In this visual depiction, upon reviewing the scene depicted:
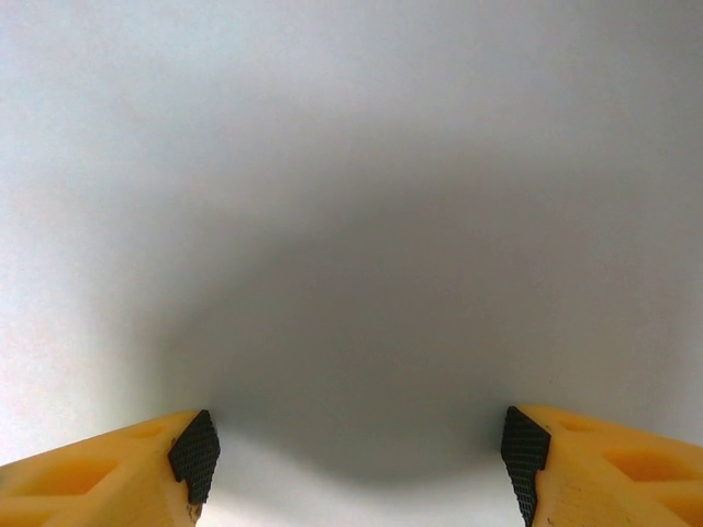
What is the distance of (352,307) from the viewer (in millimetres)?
86

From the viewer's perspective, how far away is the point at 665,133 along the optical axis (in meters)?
0.077

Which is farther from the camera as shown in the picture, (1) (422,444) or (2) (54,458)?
(1) (422,444)

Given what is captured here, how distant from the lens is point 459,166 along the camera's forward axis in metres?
0.079

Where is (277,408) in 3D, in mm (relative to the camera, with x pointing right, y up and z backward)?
(-17, -31, -92)

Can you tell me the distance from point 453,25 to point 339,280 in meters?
0.050

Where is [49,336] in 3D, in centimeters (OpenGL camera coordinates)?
(-6.3, -1.5, -8.7)

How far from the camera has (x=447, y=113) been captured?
0.077 meters

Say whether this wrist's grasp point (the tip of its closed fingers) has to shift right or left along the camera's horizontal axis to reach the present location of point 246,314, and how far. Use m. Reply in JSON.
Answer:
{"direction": "left", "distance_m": 0.023}

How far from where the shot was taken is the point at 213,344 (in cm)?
8.8

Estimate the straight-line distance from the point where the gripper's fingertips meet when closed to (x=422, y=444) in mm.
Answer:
14

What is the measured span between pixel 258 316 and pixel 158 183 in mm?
32

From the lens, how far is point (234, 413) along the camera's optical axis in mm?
92

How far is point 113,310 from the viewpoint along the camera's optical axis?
86 mm

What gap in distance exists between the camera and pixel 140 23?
0.239 feet

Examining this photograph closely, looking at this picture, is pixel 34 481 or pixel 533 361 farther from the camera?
pixel 533 361

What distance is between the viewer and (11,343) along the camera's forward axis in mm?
88

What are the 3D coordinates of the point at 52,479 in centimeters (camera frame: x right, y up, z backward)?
(-4.7, -3.3, -6.6)

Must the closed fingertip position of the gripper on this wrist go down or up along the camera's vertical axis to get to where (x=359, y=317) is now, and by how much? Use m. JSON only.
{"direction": "up", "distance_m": 0.025}

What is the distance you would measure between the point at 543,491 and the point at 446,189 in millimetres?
58

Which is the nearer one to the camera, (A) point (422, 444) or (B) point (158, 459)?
(B) point (158, 459)

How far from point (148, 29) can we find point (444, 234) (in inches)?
2.51

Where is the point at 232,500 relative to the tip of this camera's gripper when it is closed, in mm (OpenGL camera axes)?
(-29, -19, -4)

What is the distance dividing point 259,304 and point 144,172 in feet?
0.108

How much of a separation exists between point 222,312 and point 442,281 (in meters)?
0.044
